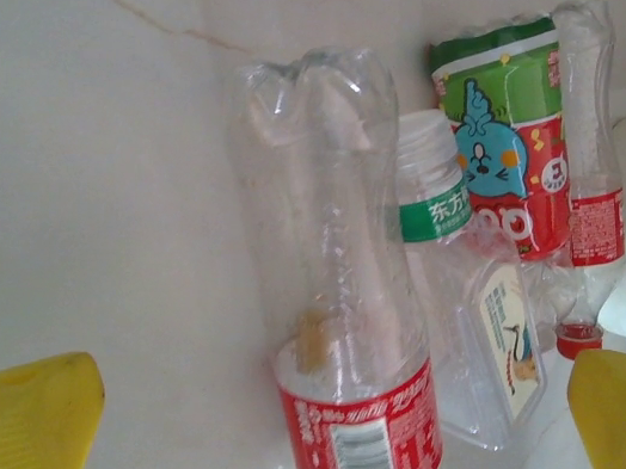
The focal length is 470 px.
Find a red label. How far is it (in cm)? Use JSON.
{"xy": [364, 436], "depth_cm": 16.1}
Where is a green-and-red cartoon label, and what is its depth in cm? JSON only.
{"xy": [499, 154], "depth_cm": 23.0}
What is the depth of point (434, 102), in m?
0.26
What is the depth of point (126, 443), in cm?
16.3
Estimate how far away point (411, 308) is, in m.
0.17
